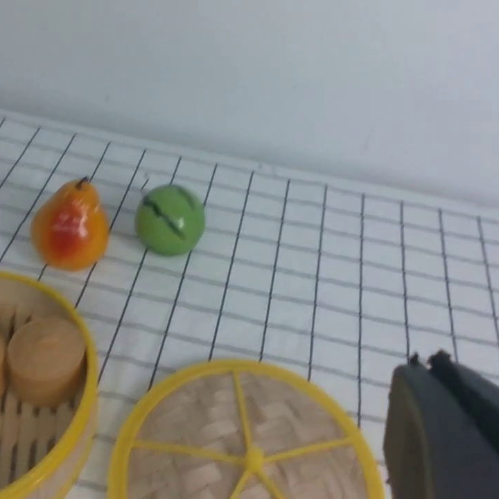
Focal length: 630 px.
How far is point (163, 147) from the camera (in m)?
0.862
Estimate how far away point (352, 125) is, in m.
0.811
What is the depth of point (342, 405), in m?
0.590
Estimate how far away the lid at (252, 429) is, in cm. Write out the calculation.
Actual span ≈ 20.7 cm
Opposite edges: (120, 429), (358, 429)
Span in the image = 358 - 120 = 238 px
Depth = focal length × actual span / span in the image = 630 × 20.7 / 238 = 54.8 cm
